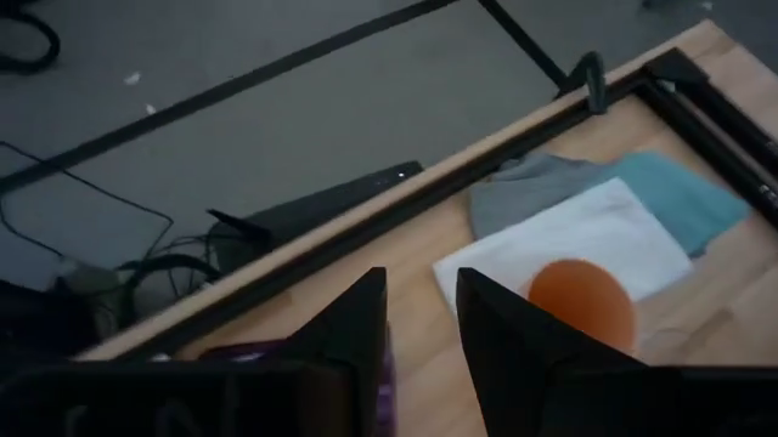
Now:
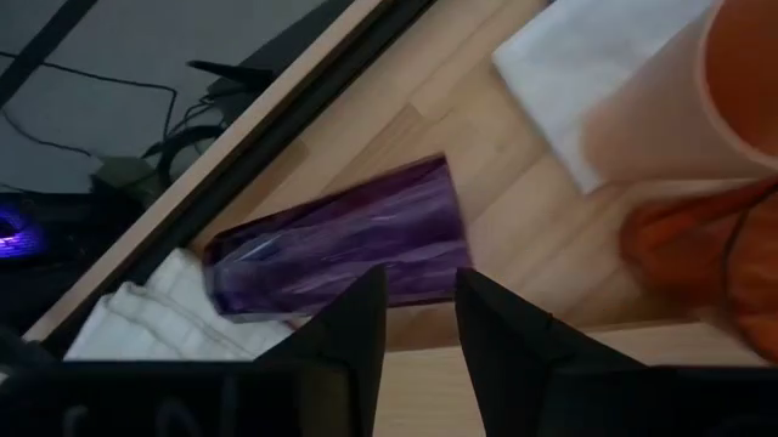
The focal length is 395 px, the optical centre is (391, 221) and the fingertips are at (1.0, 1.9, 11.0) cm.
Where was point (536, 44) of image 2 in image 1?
[461, 264]
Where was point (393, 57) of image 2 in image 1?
[368, 252]
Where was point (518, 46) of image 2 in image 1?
[449, 263]
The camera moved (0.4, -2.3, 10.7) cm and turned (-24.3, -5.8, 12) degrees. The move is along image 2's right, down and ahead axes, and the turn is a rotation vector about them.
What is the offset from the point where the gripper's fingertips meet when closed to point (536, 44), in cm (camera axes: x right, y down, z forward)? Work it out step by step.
Match in image 1: (461, 264)
Lens distortion: small
With the camera's turn undone = (461, 264) rotated by (24.3, 5.8, -12) degrees = (498, 70)
Disparity in x = 498 - 536 = -38 px
Pixels from centre = 498 - 391 = 107 px
Depth = (focal length * move right - pixels from centre * move ahead) / disparity = (395 * 0.4 - 107 * 10.7) / (-38) = (158 - 1144.9) / (-38) = -986.9 / (-38) = 26.0 cm
Right of the camera ~ 9.7 cm
Down from the camera ~ -11.8 cm
From the fingertips = (right, down, depth) - fingertips = (9.7, -11.8, 26.0) - (1.0, 1.9, 11.0) = (8.7, -13.7, 15.0) cm
Between the fingers? no
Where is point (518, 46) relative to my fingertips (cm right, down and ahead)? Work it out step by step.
Match in image 1: (449, 263)
Lens distortion: small
With the camera's turn undone = (449, 263) rotated by (24.3, 5.8, -12) degrees = (485, 72)
Disparity in x = 485 - 518 = -33 px
Pixels from centre = 485 - 391 = 94 px
Depth = (focal length * move right - pixels from centre * move ahead) / disparity = (395 * 0.4 - 94 * 10.7) / (-33) = (158 - 1005.8) / (-33) = -847.8 / (-33) = 25.7 cm
Right of the camera ~ 8.4 cm
Down from the camera ~ -11.6 cm
From the fingertips = (right, down, depth) - fingertips = (8.4, -11.6, 25.7) - (1.0, 1.9, 11.0) = (7.4, -13.5, 14.7) cm
Between the fingers? no
